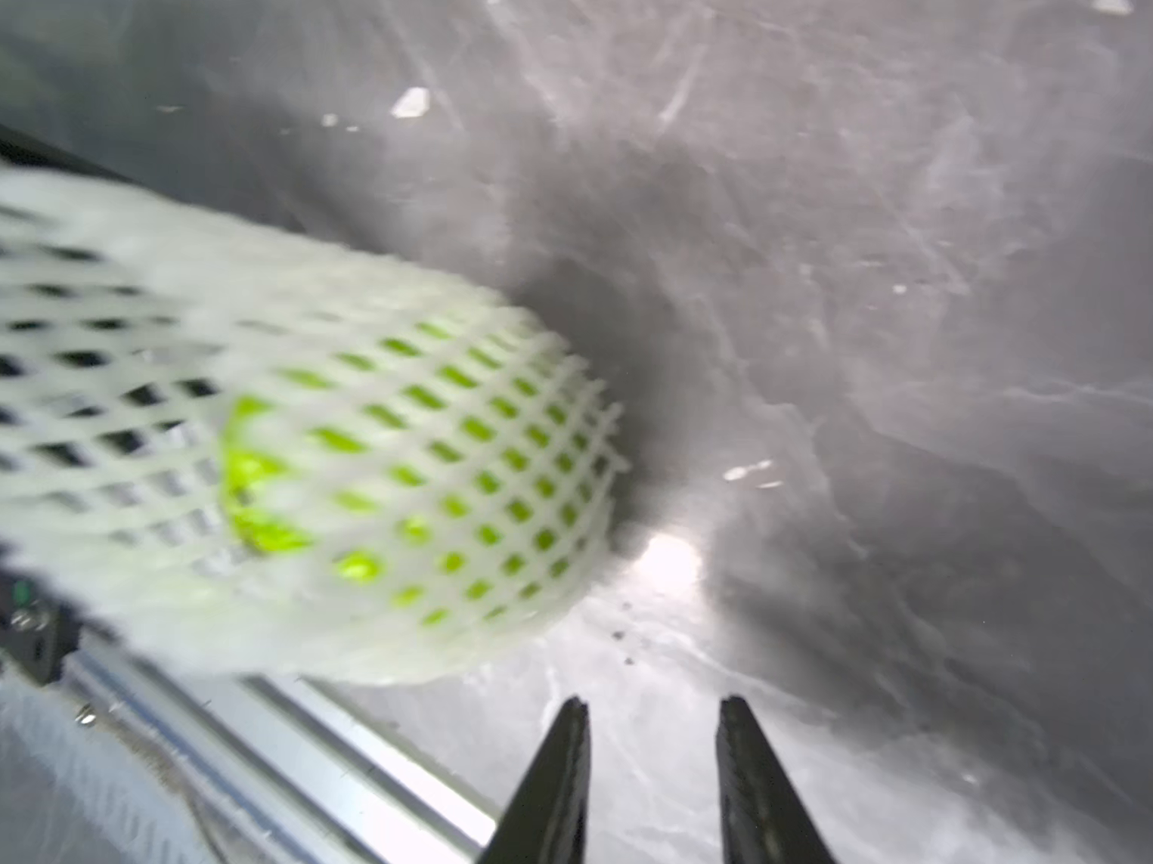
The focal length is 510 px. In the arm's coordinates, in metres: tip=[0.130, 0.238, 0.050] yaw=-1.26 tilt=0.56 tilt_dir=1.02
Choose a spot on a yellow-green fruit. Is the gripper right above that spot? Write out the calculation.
Yellow-green fruit: pixel (251, 480)
Where the gripper would land: (703, 633)
Offset right in the picture: about -0.050 m
Offset up in the picture: about 0.045 m
Picture right, in the arm's axes = (cos(yaw), sin(yaw)) = (cos(-1.26), sin(-1.26)) = (0.306, -0.952)
Picture up, in the arm's axes = (-sin(yaw), cos(yaw)) = (0.952, 0.306)
Move = offset right * picture right + offset up * picture up = -0.050 * (0.306, -0.952) + 0.045 * (0.952, 0.306) = (0.028, 0.061) m
New position = tip + move = (0.130, 0.238) + (0.028, 0.061) = (0.158, 0.299) m
Distance to move = sqrt(0.028^2 + 0.061^2) = 0.067 m
Lined up (within 0.02 m)? 0.067 >= 0.02, so no
